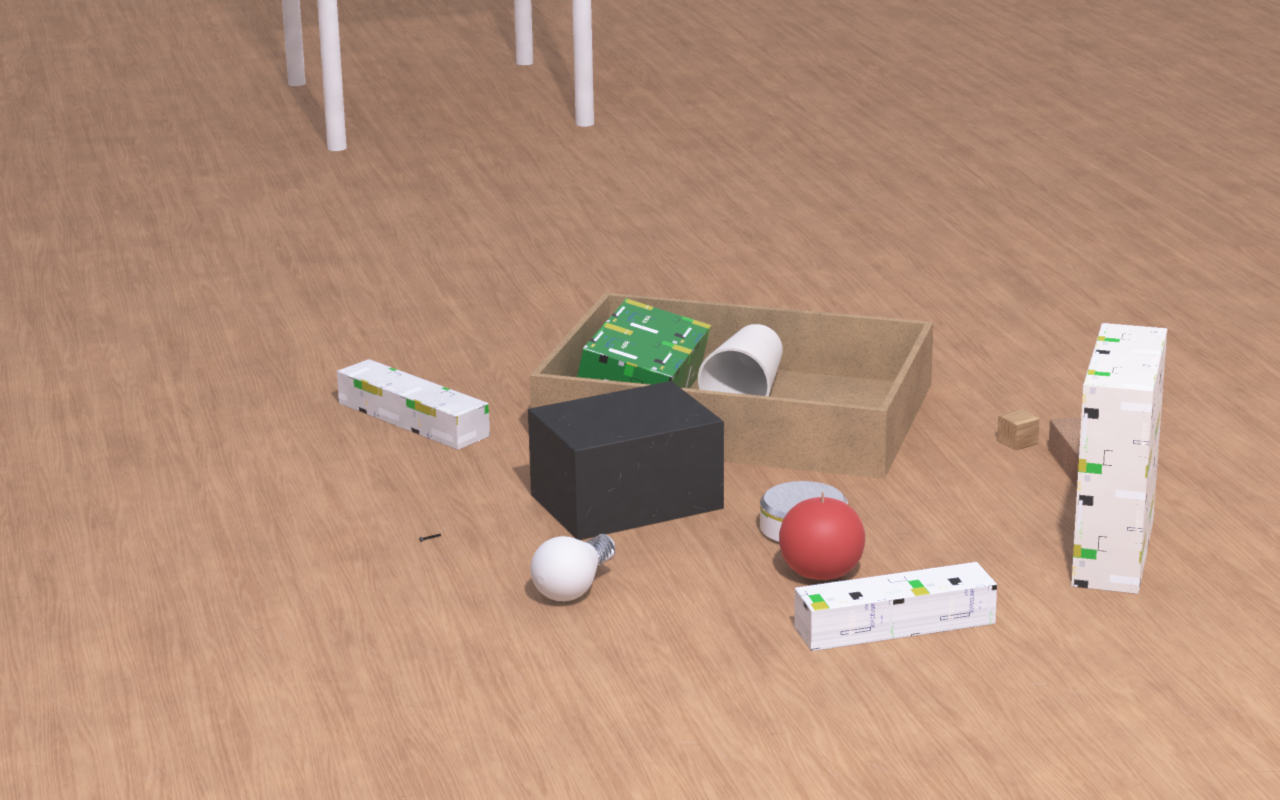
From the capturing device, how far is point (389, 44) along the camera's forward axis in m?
4.125

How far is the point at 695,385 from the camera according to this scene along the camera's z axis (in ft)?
8.808

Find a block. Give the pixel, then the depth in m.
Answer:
[1018, 429], 2.505 m

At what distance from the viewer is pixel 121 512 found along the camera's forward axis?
7.908ft

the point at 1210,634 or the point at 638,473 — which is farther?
the point at 638,473

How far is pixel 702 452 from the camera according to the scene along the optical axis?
236.0 cm

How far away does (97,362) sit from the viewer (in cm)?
278.7

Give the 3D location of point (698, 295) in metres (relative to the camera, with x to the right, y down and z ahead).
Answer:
(0.072, -0.128, 2.959)

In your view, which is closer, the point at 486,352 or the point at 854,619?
the point at 854,619

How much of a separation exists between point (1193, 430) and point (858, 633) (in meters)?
0.606

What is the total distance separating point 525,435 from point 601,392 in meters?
0.111

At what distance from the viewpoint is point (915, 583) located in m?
2.150

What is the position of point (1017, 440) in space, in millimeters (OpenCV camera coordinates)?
(393, 42, 2510)

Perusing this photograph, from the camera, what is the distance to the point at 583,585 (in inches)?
86.44

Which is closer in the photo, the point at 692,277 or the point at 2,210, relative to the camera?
the point at 692,277

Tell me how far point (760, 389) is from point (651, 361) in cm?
14.0

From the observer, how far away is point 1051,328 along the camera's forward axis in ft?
9.307

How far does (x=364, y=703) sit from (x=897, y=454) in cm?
71.0
